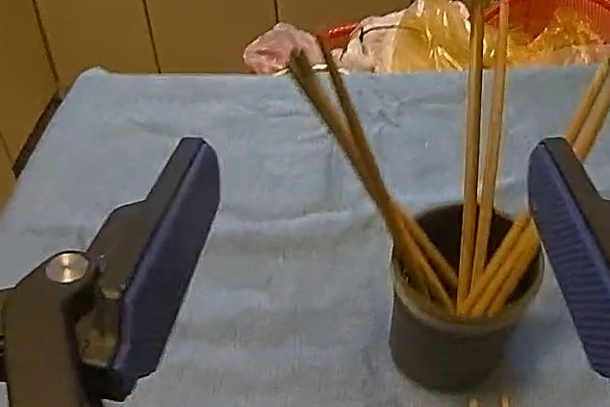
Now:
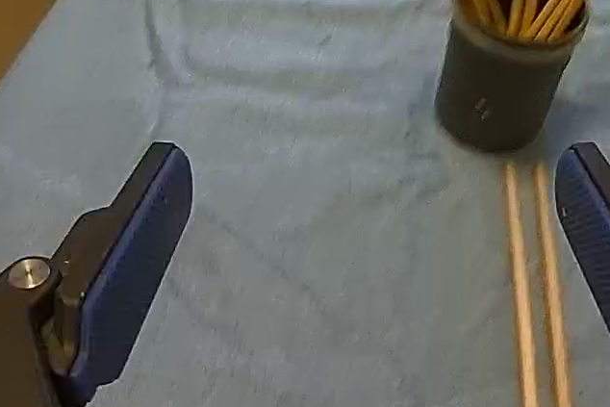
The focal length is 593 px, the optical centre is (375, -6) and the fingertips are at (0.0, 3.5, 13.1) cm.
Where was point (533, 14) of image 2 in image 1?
[482, 271]
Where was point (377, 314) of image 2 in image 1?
out of view
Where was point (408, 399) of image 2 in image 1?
out of view
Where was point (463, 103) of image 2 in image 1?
[418, 354]
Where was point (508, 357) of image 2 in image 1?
out of view
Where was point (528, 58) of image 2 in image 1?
[479, 329]
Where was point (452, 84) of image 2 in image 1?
[405, 337]
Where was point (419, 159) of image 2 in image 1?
out of view
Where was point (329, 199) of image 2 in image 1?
out of view
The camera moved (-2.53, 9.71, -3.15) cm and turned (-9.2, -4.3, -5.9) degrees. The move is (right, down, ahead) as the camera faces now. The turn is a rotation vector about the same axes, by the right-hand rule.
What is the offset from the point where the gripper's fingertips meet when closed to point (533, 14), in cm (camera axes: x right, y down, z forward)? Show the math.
In image 1: (482, 271)
Lens distortion: too large to triangulate
Depth ~ 35.9 cm
Right of the camera ~ 9.8 cm
Down from the camera ~ 1.3 cm
From the fingertips = (right, down, depth) - fingertips = (9.8, 1.3, 35.9) - (0.0, 3.5, 13.1) = (9.8, -2.2, 22.8) cm
Between the fingers? no
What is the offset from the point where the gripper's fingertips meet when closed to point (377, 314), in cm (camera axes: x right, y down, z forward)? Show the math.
In image 1: out of view, so can't triangulate
Depth ~ 27.6 cm
Right of the camera ~ 0.1 cm
Down from the camera ~ 16.6 cm
From the fingertips = (right, down, depth) - fingertips = (0.1, 16.6, 27.6) - (0.0, 3.5, 13.1) = (0.1, 13.1, 14.5) cm
Between the fingers? no
